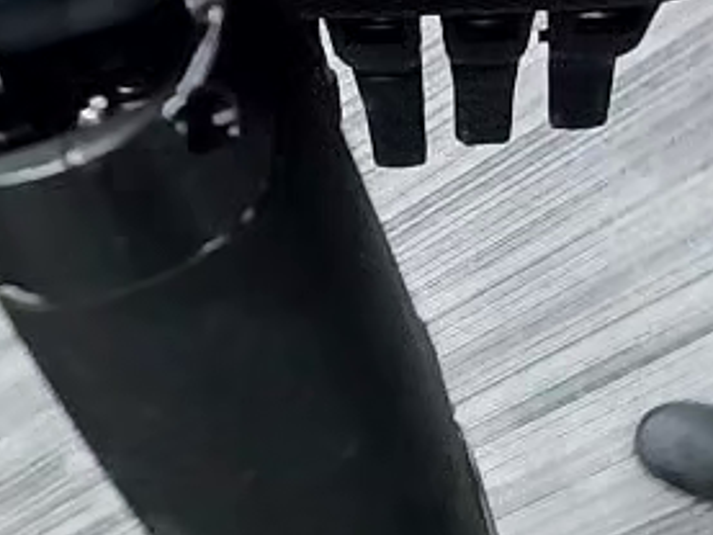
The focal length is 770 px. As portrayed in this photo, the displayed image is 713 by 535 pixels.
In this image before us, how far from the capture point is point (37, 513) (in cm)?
83.0

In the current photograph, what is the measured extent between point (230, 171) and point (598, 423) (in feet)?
1.96

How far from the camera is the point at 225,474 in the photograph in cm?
7.7

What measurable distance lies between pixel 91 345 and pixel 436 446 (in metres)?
0.04

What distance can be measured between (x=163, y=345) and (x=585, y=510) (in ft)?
1.97

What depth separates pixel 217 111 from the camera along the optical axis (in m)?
0.06

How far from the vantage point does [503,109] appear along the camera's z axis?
0.14m

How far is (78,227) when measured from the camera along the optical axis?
62mm

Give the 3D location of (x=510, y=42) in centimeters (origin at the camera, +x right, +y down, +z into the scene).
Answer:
(2.2, -3.2, 10.7)

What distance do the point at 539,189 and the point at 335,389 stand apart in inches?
23.47

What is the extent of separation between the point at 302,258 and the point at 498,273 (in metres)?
0.60

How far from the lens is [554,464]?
0.62 meters

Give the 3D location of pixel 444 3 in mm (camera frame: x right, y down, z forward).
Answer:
(8, -25, 71)

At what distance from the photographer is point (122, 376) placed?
2.79 inches

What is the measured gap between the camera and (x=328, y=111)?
0.07m

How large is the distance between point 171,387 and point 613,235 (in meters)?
0.59

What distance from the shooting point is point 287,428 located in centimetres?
7.7

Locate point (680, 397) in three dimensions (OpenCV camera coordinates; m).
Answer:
(0.245, 0.098, 0.586)
